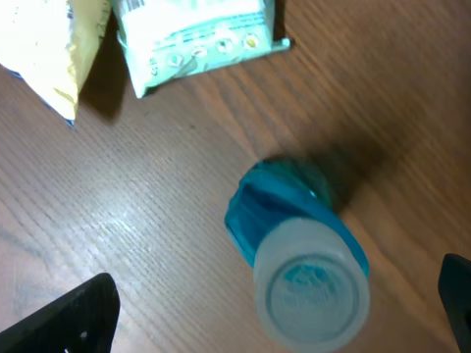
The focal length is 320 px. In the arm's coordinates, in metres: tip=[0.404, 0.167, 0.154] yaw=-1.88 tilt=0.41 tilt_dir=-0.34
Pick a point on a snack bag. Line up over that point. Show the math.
Snack bag: pixel (39, 34)
Where the gripper would land: (266, 291)
Gap right in the picture ≈ -0.143 m
Gap up in the picture ≈ 0.120 m
Picture right, in the arm's axes = (cos(yaw), sin(yaw)) = (cos(-1.88), sin(-1.88)) = (-0.304, -0.953)
Picture up, in the arm's axes = (-sin(yaw), cos(yaw)) = (0.953, -0.304)
Move = gap right × picture right + gap up × picture up = -0.143 × (-0.304, -0.953) + 0.120 × (0.953, -0.304) = (0.158, 0.100) m
New position = tip + move = (0.404, 0.167) + (0.158, 0.100) = (0.562, 0.267) m
Distance to move = √(0.158² + 0.100²) = 0.187 m
Lined up to begin with (within 0.02 m)? 0.187 ≥ 0.02, so no
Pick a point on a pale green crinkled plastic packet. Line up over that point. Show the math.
Pale green crinkled plastic packet: pixel (185, 37)
Where the gripper would land: (266, 291)
Gap right in the picture ≈ -0.057 m
Gap up in the picture ≈ 0.128 m
Picture right, in the arm's axes = (cos(yaw), sin(yaw)) = (cos(-1.88), sin(-1.88)) = (-0.304, -0.953)
Picture up, in the arm's axes = (-sin(yaw), cos(yaw)) = (0.953, -0.304)
Move = gap right × picture right + gap up × picture up = -0.057 × (-0.304, -0.953) + 0.128 × (0.953, -0.304) = (0.139, 0.015) m
New position = tip + move = (0.404, 0.167) + (0.139, 0.015) = (0.543, 0.182) m
Distance to move = √(0.139² + 0.015²) = 0.140 m
Lined up to begin with (within 0.02 m)? 0.140 ≥ 0.02, so no
